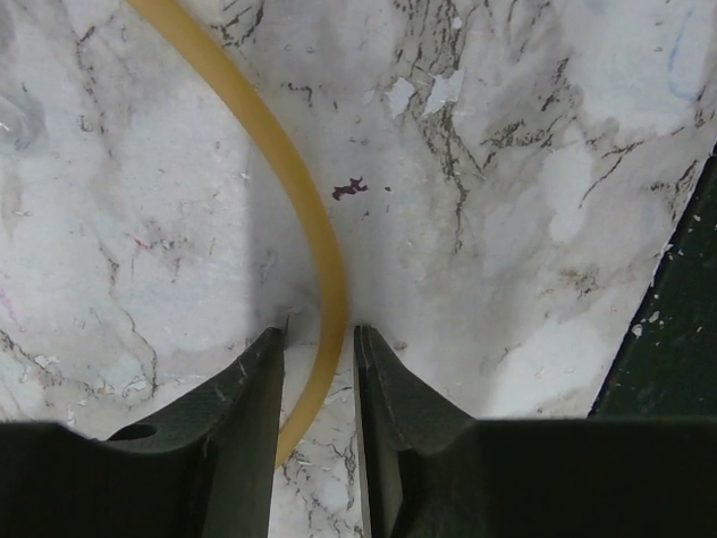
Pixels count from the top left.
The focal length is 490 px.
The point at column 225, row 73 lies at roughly 11.5 cm from the camera.
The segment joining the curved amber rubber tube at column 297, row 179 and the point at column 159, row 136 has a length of 3.6 cm.
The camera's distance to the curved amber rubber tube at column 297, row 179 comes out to 12.7 cm.
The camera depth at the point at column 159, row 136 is 12.2 cm.
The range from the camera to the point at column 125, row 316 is 14.5 cm.
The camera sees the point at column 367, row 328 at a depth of 14.2 cm.
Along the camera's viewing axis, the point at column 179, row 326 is 14.7 cm out.
